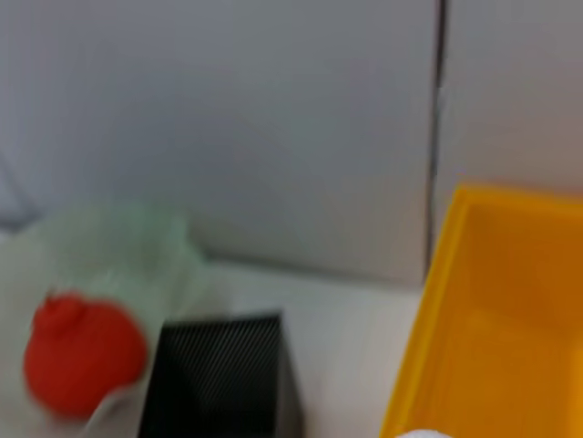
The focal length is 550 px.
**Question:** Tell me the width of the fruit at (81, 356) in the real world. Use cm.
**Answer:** ~8.2 cm

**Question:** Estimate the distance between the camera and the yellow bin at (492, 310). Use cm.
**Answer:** ~40.4 cm

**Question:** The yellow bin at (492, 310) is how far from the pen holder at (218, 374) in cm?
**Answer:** ~20.2 cm

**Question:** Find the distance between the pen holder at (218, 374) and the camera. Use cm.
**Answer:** ~35.4 cm

